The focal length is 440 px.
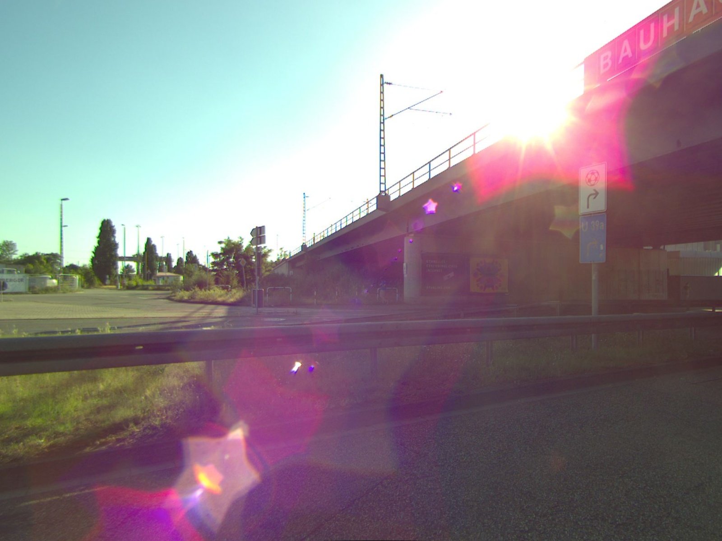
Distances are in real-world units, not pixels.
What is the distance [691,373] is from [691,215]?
22974mm

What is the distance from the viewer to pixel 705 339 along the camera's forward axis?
9508 millimetres

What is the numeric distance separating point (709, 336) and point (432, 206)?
1941 centimetres

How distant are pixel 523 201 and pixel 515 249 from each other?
1438cm

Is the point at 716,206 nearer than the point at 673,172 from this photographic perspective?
No

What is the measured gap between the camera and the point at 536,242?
34.8m

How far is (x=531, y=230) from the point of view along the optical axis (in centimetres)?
3268

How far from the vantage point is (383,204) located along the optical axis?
30.0m

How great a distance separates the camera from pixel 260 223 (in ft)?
60.8

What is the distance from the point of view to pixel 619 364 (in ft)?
22.3

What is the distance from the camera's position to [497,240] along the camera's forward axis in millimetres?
33265

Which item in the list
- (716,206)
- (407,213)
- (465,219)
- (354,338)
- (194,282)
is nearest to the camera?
(354,338)

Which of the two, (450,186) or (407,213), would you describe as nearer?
(450,186)

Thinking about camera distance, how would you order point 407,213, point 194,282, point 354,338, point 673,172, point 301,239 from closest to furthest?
point 354,338 < point 673,172 < point 407,213 < point 194,282 < point 301,239

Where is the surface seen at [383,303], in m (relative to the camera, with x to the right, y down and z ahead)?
(1.39, 1.96, 27.20)

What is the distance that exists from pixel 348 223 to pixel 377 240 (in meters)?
3.24

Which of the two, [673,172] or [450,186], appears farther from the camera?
[450,186]

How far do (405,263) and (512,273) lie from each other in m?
9.13

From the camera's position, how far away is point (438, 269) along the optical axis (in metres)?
31.1

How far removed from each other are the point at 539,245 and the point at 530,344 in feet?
94.7

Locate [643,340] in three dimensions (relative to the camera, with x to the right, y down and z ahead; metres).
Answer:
(5.43, 1.29, 8.32)

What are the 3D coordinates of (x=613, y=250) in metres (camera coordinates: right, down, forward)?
(22.26, -1.65, 38.22)

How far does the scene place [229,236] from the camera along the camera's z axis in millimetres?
55664
